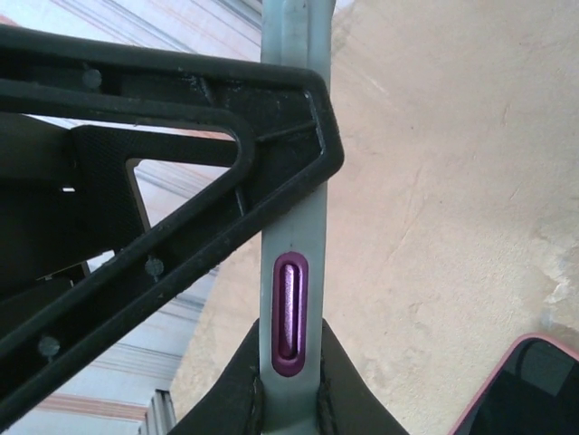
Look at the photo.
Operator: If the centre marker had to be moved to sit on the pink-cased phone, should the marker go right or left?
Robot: Right
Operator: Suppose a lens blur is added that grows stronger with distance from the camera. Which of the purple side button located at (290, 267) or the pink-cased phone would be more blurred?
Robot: The pink-cased phone
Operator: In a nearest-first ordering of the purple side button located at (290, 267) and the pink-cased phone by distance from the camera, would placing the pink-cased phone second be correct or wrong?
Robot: Correct
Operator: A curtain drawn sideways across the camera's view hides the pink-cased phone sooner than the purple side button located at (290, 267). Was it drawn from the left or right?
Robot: Right
